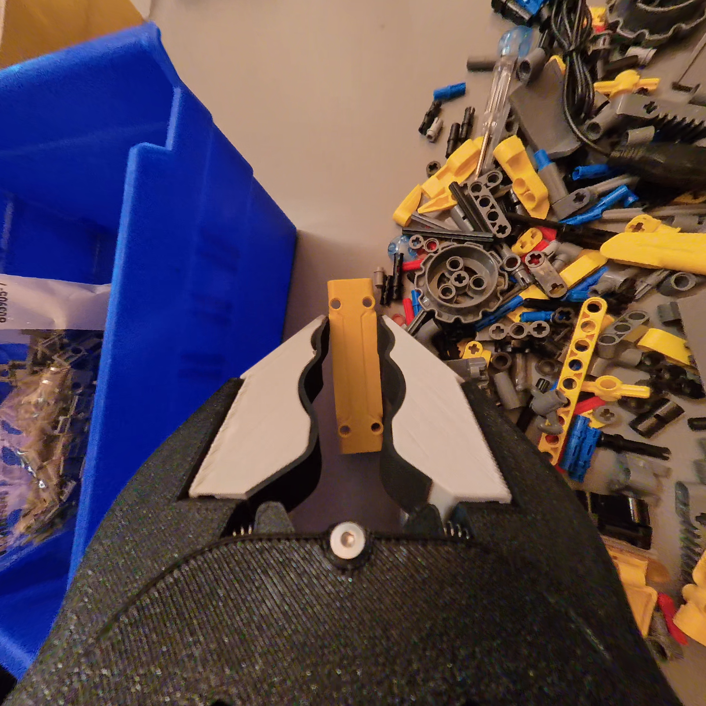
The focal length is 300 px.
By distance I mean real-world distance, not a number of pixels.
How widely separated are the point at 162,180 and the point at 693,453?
216mm

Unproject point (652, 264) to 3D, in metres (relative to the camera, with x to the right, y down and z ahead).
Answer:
(0.117, -0.035, 0.116)

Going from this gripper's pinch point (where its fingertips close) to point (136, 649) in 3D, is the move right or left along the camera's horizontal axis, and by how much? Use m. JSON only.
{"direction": "left", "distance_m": 0.030}

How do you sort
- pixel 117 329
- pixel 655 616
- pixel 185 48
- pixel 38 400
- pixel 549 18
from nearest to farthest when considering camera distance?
1. pixel 117 329
2. pixel 655 616
3. pixel 549 18
4. pixel 38 400
5. pixel 185 48

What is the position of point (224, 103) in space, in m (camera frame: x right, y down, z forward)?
(-0.092, -0.177, 0.210)

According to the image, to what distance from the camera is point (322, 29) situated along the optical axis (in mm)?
187

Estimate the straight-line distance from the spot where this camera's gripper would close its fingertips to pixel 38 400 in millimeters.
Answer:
198

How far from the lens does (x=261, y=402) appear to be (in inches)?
3.41

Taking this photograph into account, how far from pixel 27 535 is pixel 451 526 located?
253mm

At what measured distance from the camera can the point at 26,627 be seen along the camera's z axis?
0.178 metres

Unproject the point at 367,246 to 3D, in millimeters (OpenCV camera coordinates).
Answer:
(8, -61, 169)

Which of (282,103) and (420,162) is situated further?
(282,103)

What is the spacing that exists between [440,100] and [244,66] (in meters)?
0.146

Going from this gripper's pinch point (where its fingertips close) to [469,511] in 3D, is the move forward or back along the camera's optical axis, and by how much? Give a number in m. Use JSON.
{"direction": "back", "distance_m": 0.092}

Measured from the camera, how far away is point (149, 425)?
98 mm

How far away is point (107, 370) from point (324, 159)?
16.5cm

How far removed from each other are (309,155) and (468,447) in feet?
0.630

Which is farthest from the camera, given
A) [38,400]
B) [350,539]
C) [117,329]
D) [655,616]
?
[38,400]

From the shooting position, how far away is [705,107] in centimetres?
11.2

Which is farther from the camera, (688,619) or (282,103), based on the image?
(282,103)

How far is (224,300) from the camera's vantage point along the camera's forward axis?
0.127 m

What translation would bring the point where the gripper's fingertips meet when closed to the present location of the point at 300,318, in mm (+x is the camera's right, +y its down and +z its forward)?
(-32, -6, 27)

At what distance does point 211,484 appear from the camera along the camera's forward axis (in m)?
0.065

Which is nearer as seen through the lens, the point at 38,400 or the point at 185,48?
the point at 38,400

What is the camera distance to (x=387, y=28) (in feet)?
0.566

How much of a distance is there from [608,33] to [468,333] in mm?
142

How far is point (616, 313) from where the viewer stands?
0.124 meters
